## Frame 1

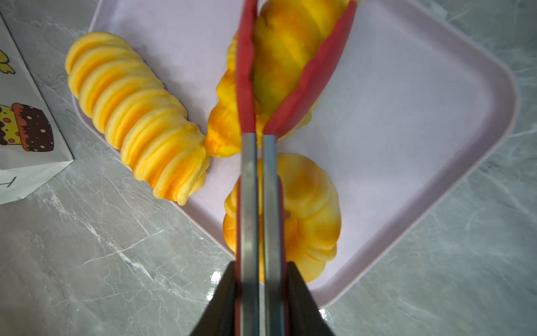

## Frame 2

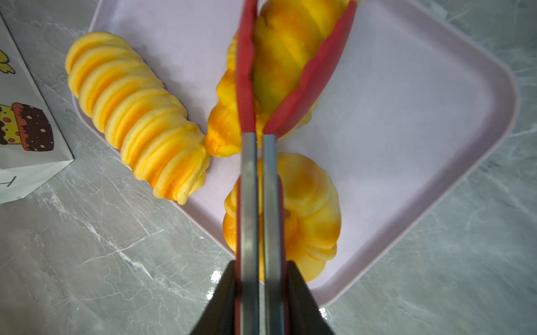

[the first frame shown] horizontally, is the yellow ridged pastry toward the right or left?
left

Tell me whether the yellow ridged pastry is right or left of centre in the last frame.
left

